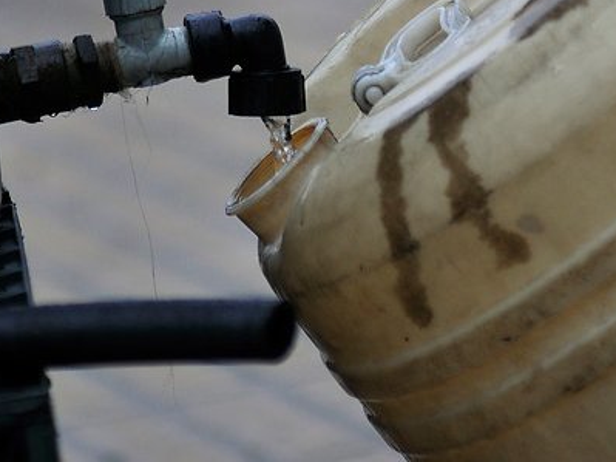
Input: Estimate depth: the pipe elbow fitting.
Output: About 4.9 feet.
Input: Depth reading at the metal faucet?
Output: About 5.0 feet.
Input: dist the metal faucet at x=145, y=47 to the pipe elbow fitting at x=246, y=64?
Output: About 0.2 feet.
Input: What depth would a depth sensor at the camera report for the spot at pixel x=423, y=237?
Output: About 4.5 feet.
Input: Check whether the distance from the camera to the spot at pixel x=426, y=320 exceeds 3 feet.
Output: Yes.
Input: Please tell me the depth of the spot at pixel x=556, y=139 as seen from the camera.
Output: About 4.4 feet.
